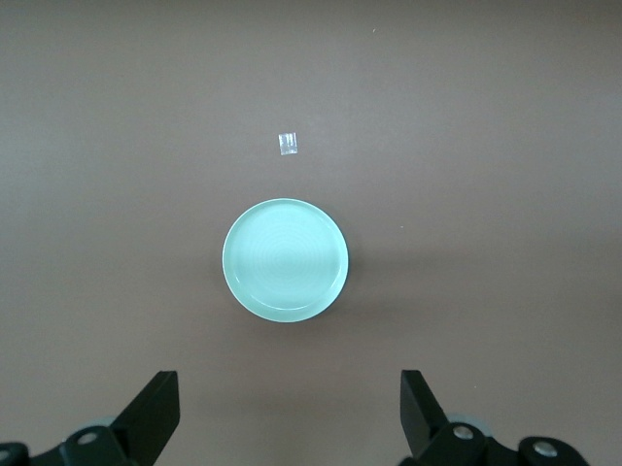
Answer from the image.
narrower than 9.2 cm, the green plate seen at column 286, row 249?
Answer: No.
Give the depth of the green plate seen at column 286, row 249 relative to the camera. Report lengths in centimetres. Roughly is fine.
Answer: Maybe 57 cm.
